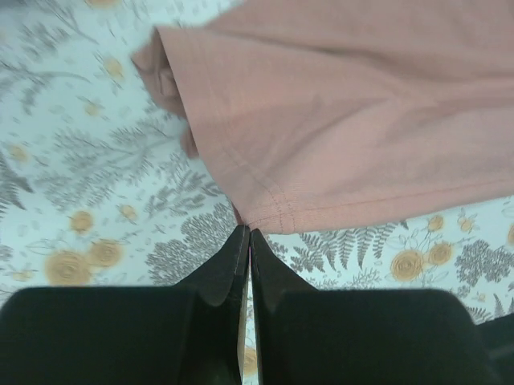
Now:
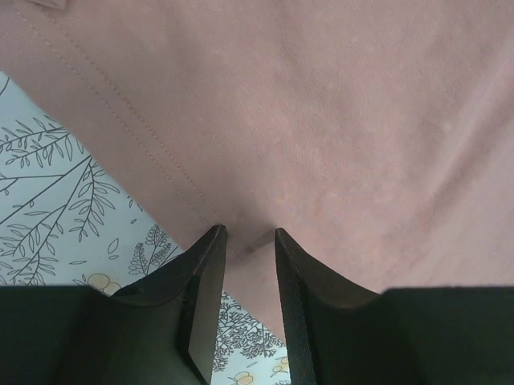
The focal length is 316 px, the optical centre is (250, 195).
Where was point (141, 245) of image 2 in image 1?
[154, 196]
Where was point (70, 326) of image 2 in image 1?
on the gripper
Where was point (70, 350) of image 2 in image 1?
on the gripper
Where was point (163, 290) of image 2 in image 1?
on the gripper
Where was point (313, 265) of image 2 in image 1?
on the gripper
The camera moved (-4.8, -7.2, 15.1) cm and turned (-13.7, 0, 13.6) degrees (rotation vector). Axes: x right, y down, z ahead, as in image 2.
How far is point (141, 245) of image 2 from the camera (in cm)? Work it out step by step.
In image 1: (154, 196)
Lens distortion: small
Without the rotation = (154, 196) rotated by (13.7, 0, -13.6) degrees = (146, 143)
Shift in y = 143 − 245 = -102 px
Pixels from centre = 143 − 195 = -52 px
Depth = (focal length × move down − pixels from centre × move ahead) / shift = (316 × (-7.2) − (-52) × 15.1) / (-102) = (-2275.2 − (-785.2)) / (-102) = -1490 / (-102) = 14.6 cm
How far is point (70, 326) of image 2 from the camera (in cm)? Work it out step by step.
In image 1: it moves with the camera, so can't triangulate
Depth ≈ 3.1 cm
